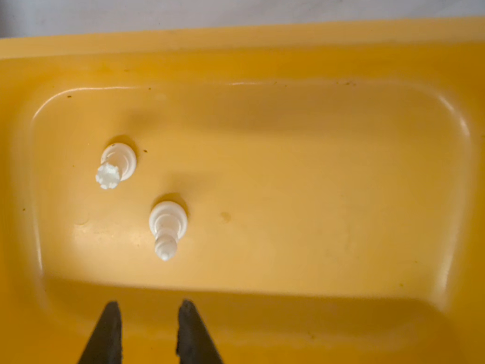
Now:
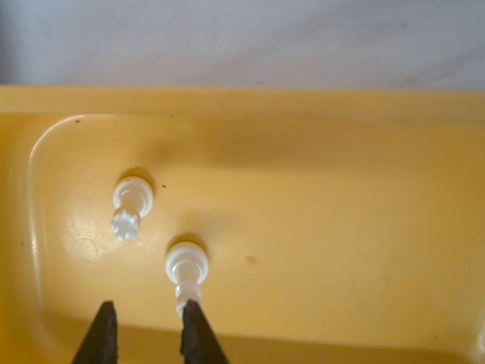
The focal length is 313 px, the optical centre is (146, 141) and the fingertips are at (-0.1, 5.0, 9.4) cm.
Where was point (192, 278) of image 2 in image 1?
[172, 230]
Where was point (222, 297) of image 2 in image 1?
[201, 253]
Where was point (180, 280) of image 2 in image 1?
[161, 232]
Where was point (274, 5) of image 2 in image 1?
out of view
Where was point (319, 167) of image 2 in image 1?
[280, 127]
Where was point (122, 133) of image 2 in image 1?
[108, 105]
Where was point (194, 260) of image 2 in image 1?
[174, 215]
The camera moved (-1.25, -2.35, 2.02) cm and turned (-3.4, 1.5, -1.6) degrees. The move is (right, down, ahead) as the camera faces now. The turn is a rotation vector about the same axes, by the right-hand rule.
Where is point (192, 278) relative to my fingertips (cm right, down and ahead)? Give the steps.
Match in image 1: (172, 230)
Lens distortion: small
Without the rotation = (172, 230) rotated by (3.4, -1.5, 1.6) degrees = (161, 211)
Disparity in y = 211 - 278 = -67 px
Pixels from centre = 211 - 141 = 70 px
Depth = (focal length * move down - pixels from centre * move ahead) / disparity = (313 * (-2.35) - 70 * 2.02) / (-67) = (-735.55 - 141.4) / (-67) = -876.95 / (-67) = 13.1 cm
Right of the camera ~ 1.9 cm
Down from the camera ~ 5.4 cm
From the fingertips = (right, down, depth) - fingertips = (1.9, 5.4, 13.1) - (-0.1, 5.0, 9.4) = (2.0, 0.4, 3.7) cm
Is that point where the fingertips would close? no
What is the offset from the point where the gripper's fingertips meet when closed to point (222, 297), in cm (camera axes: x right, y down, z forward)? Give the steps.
Match in image 1: (201, 253)
Lens distortion: small
Without the rotation = (201, 253) rotated by (3.4, -1.5, 1.6) degrees = (189, 233)
Disparity in y = 233 - 297 = -64 px
Pixels from centre = 233 - 141 = 92 px
Depth = (focal length * move down - pixels from centre * move ahead) / disparity = (313 * (-2.35) - 92 * 2.02) / (-64) = (-735.55 - 185.84) / (-64) = -921.39 / (-64) = 14.4 cm
Right of the camera ~ 3.5 cm
Down from the camera ~ 6.7 cm
From the fingertips = (right, down, depth) - fingertips = (3.5, 6.7, 14.4) - (-0.1, 5.0, 9.4) = (3.6, 1.7, 5.0) cm
Is that point where the fingertips would close? no
